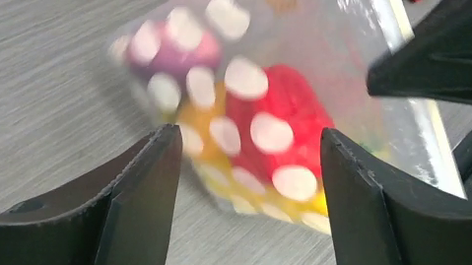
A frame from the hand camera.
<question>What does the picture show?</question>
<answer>A blurry close-up shows a gripper's dark fingers around a clear, white-dotted plastic bag with red, yellow and purple areas, over a grey surface.</answer>
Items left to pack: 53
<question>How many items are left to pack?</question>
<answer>There are 53 items left to pack.</answer>
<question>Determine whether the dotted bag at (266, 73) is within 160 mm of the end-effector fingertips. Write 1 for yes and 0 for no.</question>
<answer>1</answer>
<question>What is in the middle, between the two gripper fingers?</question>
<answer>It is a clear plastic bag with white dots and red and yellow areas.</answer>
